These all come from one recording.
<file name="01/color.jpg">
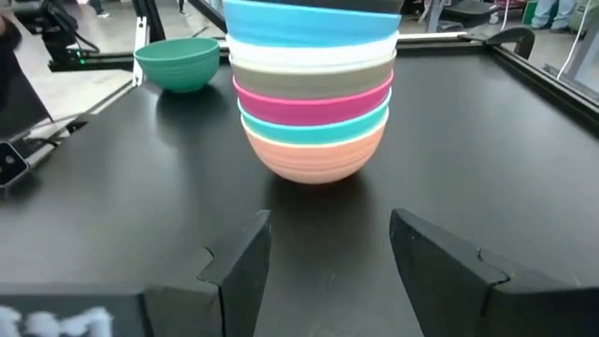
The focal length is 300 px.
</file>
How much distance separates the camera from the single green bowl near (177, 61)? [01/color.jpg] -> Somewhere near 18.5 in.
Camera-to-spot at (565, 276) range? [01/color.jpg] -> The depth is 8.7 in.
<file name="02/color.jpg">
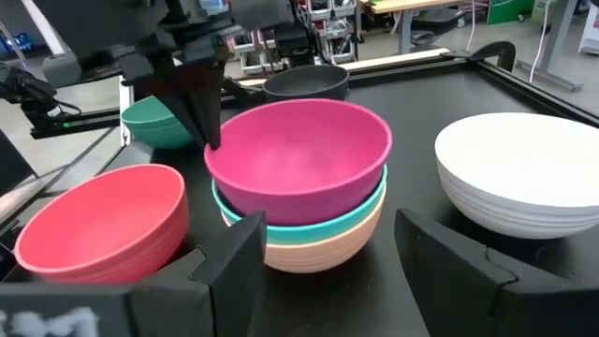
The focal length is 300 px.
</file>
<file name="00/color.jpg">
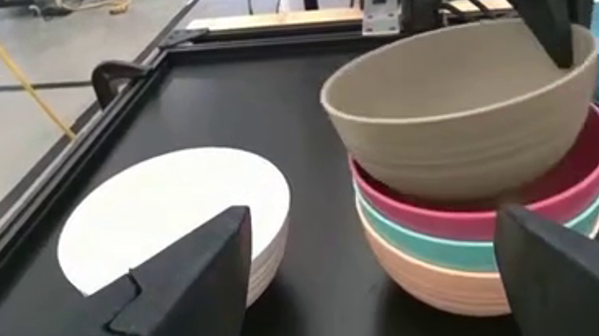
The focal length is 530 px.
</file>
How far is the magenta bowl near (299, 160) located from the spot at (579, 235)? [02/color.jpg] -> About 10.3 in.
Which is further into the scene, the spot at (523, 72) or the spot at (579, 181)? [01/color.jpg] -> Looks like the spot at (523, 72).
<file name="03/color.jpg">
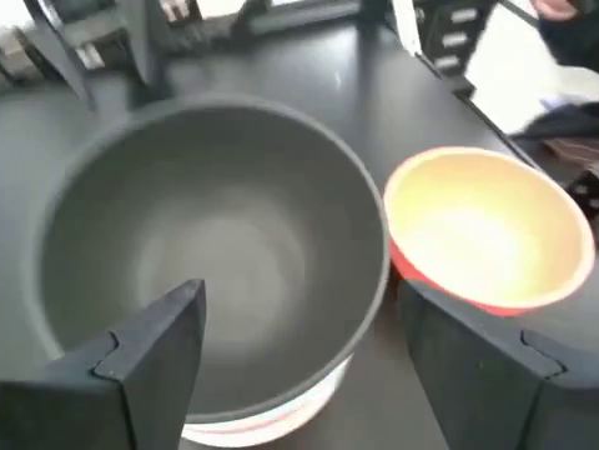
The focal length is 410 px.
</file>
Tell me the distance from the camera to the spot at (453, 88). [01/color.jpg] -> Estimated at 18.9 in.
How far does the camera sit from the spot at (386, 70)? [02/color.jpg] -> 25.7 in.
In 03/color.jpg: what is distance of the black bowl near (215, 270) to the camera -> 8.3 in, roughly.
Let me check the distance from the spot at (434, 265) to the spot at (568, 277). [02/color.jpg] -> ~9.7 in
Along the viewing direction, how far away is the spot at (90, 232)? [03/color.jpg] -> Close to 7.1 in.
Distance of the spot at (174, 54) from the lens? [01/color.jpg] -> Approximately 22.1 in.
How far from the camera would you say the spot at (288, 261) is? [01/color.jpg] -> 9.8 in or so.
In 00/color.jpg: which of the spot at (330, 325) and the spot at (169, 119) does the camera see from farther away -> The spot at (169, 119) sits farther back.
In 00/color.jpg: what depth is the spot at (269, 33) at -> About 29.6 in from the camera.
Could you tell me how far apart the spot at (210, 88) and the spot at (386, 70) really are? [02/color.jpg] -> Straight line: 20.1 in.
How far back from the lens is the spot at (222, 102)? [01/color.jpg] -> The spot at (222, 102) sits about 19.5 in away.
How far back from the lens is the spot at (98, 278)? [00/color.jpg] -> Depth: 13.4 in.
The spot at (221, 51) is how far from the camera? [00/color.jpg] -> Depth: 28.7 in.
